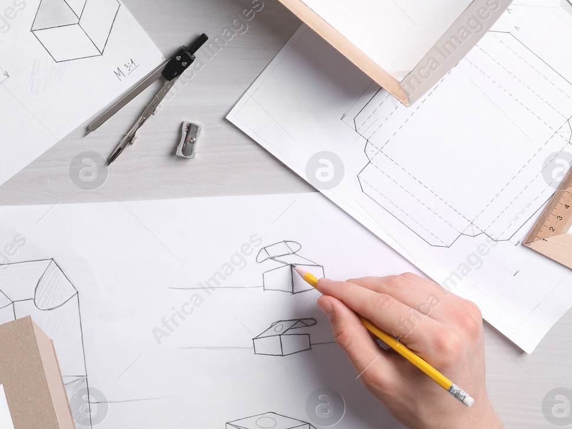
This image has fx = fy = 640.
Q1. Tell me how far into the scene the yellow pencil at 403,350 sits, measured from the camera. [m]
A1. About 0.475 m

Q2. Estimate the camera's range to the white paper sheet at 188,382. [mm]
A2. About 535 mm

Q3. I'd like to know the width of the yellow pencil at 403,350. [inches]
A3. About 0.3 in

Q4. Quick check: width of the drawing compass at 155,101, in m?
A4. About 0.026 m

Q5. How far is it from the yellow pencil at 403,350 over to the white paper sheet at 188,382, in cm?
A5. About 17.5 cm

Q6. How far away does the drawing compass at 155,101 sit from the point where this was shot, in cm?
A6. About 52.2 cm

